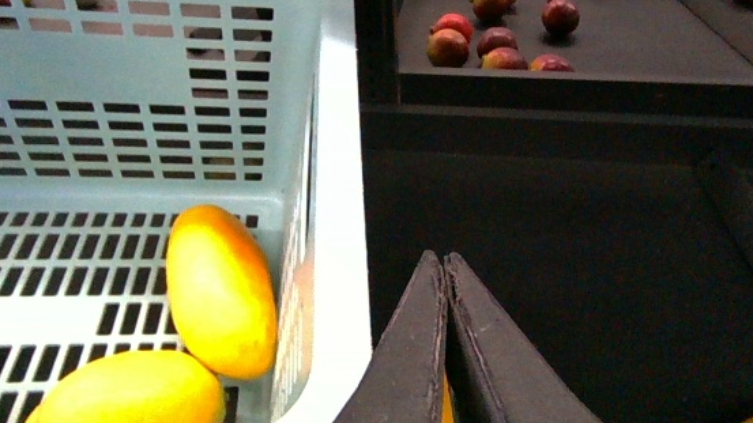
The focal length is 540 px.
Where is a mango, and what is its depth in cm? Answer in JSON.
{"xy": [219, 287], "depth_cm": 30.8}
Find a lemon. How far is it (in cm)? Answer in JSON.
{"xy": [131, 401], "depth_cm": 26.5}
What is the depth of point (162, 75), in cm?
35.4
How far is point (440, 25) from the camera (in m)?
1.081
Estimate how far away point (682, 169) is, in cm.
78.3
